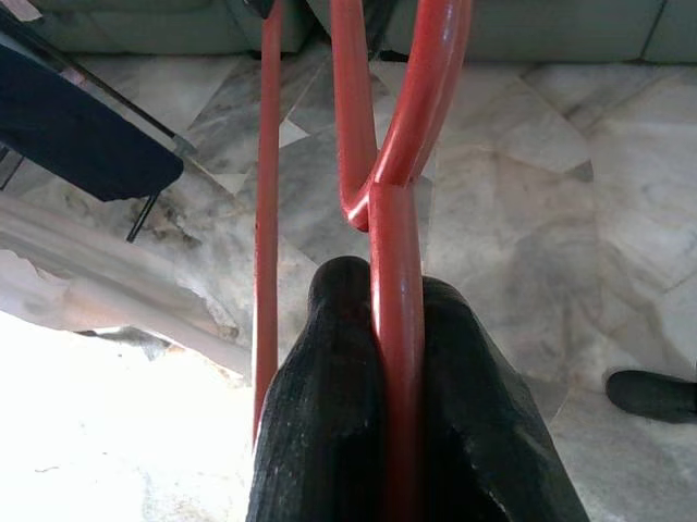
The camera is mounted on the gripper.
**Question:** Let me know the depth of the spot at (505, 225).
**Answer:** Somewhere near 88.1 centimetres.

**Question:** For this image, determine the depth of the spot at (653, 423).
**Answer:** It's roughly 66.8 centimetres from the lens.

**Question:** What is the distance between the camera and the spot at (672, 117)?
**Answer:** The depth is 88.3 centimetres.

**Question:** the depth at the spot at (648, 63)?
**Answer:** 94.0 centimetres from the camera.

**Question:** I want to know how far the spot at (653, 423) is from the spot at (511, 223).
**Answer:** Just about 41.4 centimetres.

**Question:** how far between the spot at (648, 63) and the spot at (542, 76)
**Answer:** 21.1 centimetres or so.

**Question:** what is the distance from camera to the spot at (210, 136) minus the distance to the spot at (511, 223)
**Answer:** Something like 36.7 centimetres.

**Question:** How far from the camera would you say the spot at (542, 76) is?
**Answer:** It's 100.5 centimetres away.

